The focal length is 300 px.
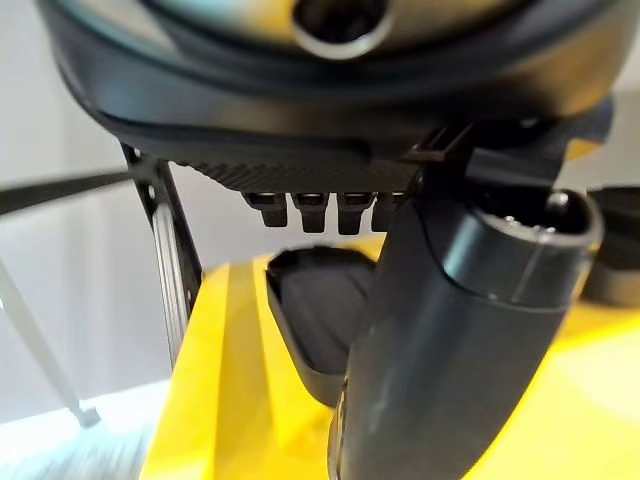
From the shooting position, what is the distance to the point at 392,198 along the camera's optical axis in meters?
0.119

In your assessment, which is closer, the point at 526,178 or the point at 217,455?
the point at 526,178

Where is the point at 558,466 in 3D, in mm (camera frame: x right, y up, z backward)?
(109, -105, -145)

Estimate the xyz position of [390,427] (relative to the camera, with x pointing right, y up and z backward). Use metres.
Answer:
(0.016, -0.050, -0.086)

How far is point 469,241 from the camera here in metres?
0.065

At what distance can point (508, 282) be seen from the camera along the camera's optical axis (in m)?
0.064

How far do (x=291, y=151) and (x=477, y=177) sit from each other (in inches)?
1.60

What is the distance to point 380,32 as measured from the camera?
44 mm

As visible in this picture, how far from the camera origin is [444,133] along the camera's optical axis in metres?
0.061

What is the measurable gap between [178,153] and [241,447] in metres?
0.146

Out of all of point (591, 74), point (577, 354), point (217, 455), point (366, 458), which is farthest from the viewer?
point (577, 354)

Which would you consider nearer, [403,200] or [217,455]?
[403,200]

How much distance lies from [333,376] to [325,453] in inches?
1.45

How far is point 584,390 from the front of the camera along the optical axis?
0.174 meters

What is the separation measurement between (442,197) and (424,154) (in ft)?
0.035

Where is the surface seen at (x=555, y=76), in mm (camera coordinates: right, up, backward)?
(36, 29, -49)

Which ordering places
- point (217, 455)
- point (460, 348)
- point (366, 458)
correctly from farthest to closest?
point (217, 455)
point (366, 458)
point (460, 348)

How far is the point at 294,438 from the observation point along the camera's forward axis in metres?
0.155

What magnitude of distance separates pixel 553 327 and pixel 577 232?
0.022 m

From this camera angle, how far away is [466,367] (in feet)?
0.239

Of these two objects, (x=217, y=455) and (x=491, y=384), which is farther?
(x=217, y=455)

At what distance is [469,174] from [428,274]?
0.024 meters

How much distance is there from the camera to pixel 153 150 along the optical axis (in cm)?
6.3
